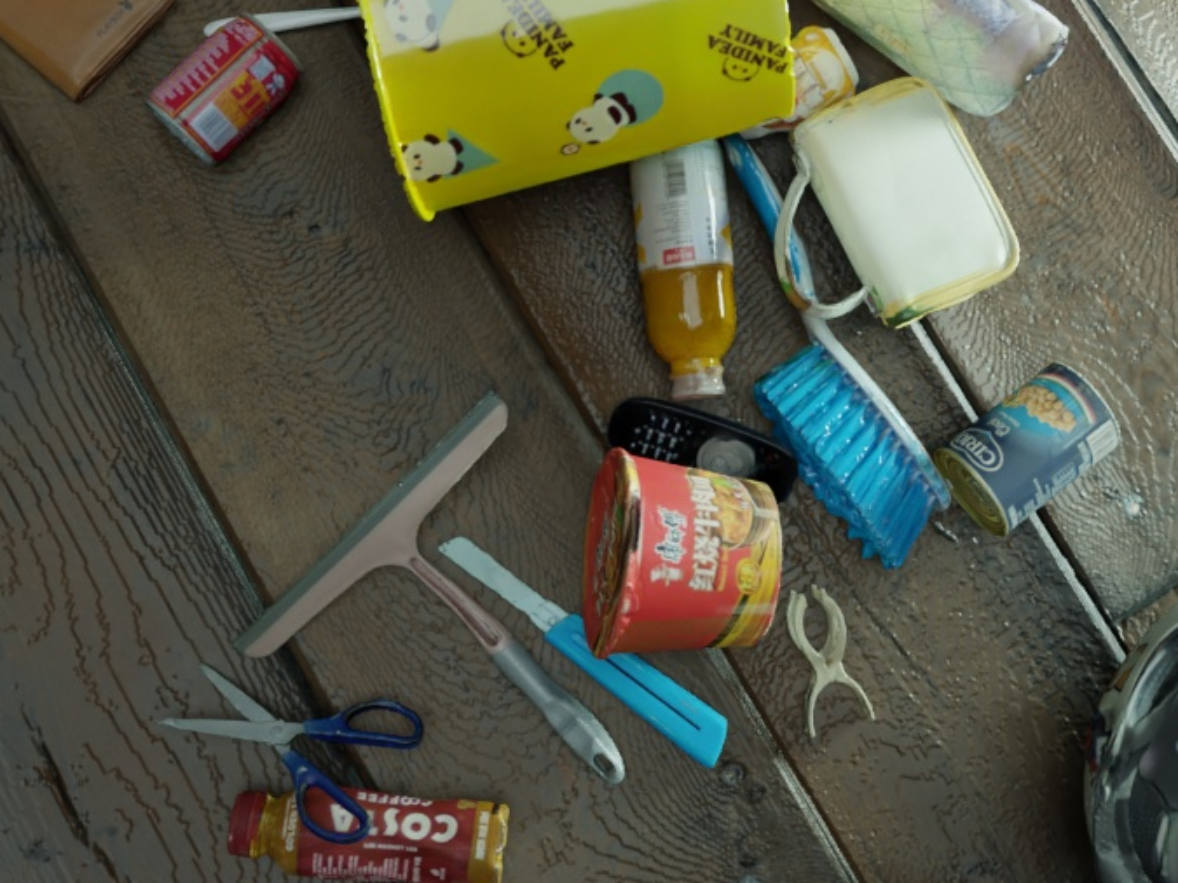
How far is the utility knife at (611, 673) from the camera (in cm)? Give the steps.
Edges: (454, 537), (723, 749)
Actual span across the line of sight ~ 23.4 cm
Apparent span = sqrt((723 - 454)**2 + (749 - 537)**2) = 342 px
Focal length ~ 1600 px
Depth = focal length * actual span / apparent span = 1600 * 23.4 / 342 = 109.5 cm
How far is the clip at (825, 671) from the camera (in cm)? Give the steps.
Edges: (831, 596), (868, 717)
Actual span across the line of sight ~ 8.7 cm
Apparent span = sqrt((868 - 831)**2 + (717 - 596)**2) = 127 px
Depth = focal length * actual span / apparent span = 1600 * 8.7 / 127 = 109.6 cm
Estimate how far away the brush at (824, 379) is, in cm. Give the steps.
Edges: (722, 138), (935, 512)
Actual span across the line of sight ~ 30.3 cm
Apparent span = sqrt((935 - 722)**2 + (512 - 138)**2) = 430 px
Depth = focal length * actual span / apparent span = 1600 * 30.3 / 430 = 112.7 cm
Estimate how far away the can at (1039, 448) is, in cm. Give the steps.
Edges: (958, 503), (1100, 394)
Actual span across the line of sight ~ 12.6 cm
Apparent span = sqrt((1100 - 958)**2 + (503 - 394)**2) = 179 px
Depth = focal length * actual span / apparent span = 1600 * 12.6 / 179 = 112.6 cm
